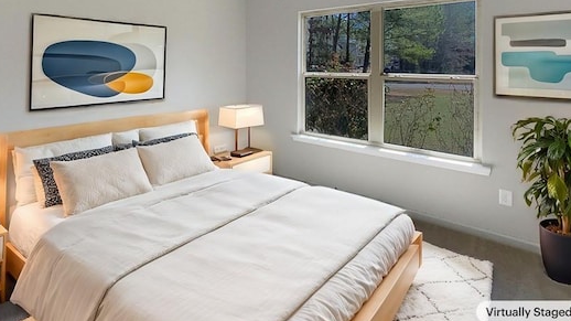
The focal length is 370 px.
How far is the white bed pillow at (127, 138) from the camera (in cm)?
329.5
